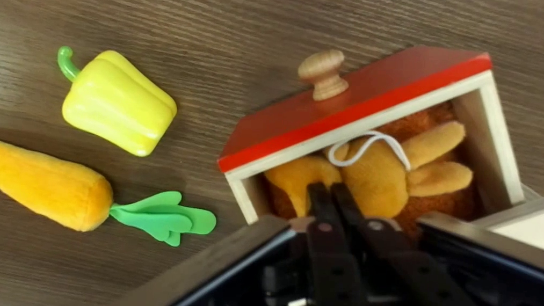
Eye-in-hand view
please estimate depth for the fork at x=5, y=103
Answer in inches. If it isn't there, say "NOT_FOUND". NOT_FOUND
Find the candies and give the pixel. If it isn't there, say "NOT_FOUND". NOT_FOUND
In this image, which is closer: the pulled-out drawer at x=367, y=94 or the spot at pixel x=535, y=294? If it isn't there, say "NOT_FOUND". The spot at pixel x=535, y=294
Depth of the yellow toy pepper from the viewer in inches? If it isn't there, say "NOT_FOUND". About 9.1 inches
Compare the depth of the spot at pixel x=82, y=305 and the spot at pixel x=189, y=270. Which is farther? The spot at pixel x=82, y=305
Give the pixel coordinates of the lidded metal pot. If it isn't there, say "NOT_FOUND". NOT_FOUND
